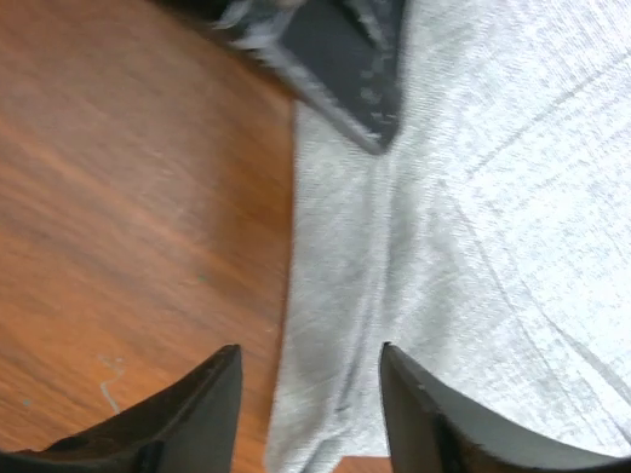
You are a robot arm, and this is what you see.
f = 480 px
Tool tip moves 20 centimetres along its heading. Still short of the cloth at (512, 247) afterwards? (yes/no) No.
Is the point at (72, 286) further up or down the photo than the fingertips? Up.
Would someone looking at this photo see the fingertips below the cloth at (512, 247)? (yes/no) Yes.
